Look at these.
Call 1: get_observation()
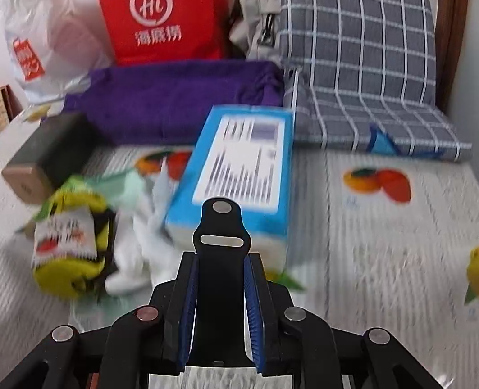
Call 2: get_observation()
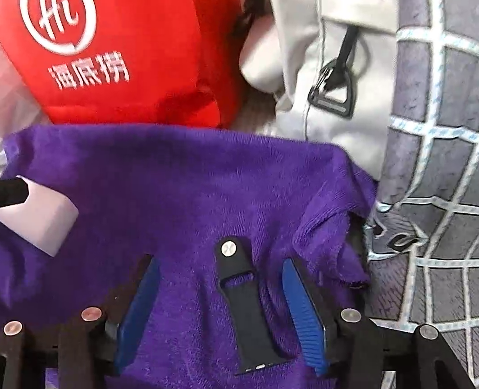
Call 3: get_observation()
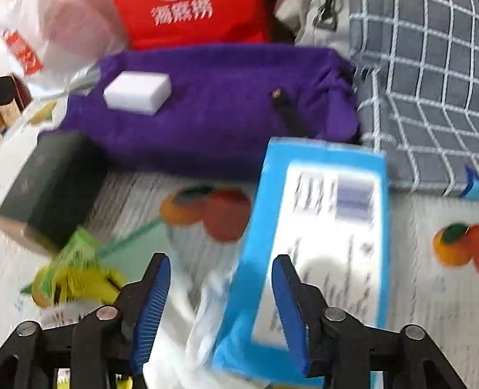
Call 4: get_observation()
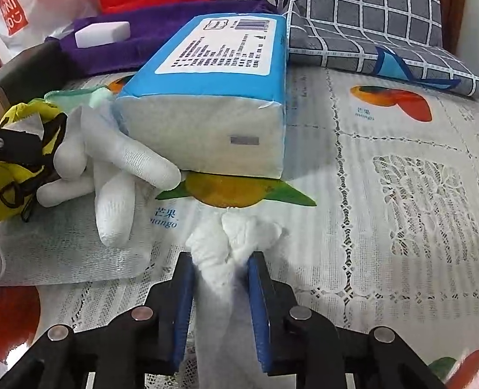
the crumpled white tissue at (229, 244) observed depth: 122 mm
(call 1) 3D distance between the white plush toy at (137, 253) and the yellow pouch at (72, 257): 54 mm
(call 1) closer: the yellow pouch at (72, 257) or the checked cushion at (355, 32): the yellow pouch
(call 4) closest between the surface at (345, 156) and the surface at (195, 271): the surface at (195, 271)
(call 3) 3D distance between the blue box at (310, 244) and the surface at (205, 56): 319 mm
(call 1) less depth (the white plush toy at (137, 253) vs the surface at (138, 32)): the white plush toy at (137, 253)
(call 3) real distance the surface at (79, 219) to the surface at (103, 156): 71 mm
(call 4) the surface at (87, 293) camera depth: 116 mm
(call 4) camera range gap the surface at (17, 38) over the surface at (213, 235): 240 mm
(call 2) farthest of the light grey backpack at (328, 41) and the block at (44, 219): the block
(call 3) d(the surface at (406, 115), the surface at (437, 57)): 91 mm
